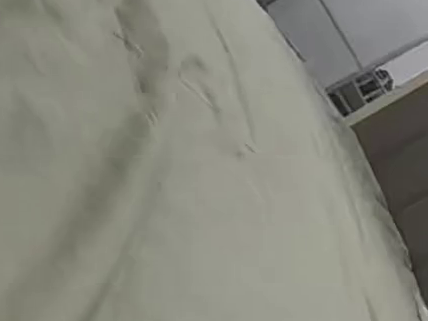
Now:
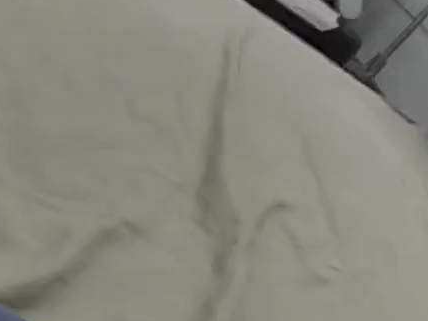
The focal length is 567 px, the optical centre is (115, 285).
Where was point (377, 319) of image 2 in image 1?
[285, 211]
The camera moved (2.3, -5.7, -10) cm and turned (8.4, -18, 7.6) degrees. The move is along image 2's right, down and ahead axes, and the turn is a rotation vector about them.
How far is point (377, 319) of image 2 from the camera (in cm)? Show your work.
Same point in image 1: (285, 211)
Lens distortion: too large to triangulate
Estimated depth ≈ 49.1 cm
